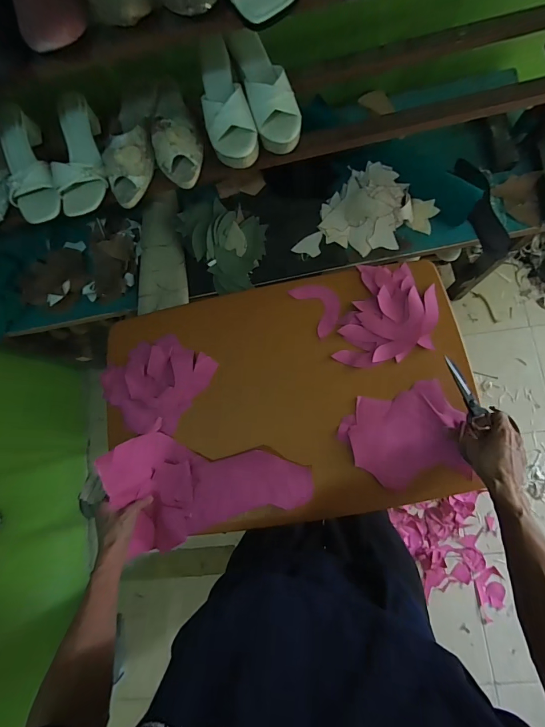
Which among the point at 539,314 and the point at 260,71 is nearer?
the point at 260,71

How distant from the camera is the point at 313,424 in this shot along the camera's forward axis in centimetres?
67.3

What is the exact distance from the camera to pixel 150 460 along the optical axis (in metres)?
0.675

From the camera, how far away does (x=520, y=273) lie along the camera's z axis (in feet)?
4.488

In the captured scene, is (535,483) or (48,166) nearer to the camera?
(48,166)

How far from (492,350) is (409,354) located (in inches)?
34.51

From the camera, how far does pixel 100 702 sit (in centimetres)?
39.0

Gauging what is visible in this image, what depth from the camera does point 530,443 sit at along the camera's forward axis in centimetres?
123.9

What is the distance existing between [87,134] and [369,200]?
594 millimetres

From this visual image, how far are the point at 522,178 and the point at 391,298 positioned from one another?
1.616 ft

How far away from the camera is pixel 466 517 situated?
1217 mm

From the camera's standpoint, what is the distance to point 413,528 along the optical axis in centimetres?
122.7

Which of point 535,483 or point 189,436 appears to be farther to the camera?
point 535,483

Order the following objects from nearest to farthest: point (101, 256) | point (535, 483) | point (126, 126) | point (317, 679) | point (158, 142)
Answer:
point (317, 679) < point (158, 142) < point (126, 126) < point (101, 256) < point (535, 483)

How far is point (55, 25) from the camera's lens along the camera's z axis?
0.402m

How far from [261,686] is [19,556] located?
1182 millimetres

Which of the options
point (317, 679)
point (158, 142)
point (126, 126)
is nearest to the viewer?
point (317, 679)

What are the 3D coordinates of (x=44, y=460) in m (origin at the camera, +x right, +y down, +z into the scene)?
(-0.752, 0.319, 1.139)

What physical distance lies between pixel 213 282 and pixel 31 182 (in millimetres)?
391

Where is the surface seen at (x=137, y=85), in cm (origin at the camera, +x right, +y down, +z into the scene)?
(-25.7, -52.8, 65.7)

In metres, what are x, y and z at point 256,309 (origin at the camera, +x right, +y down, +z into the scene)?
(-0.033, -0.114, 0.729)

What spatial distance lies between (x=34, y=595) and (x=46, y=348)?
0.789 meters

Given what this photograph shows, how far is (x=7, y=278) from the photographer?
941 mm
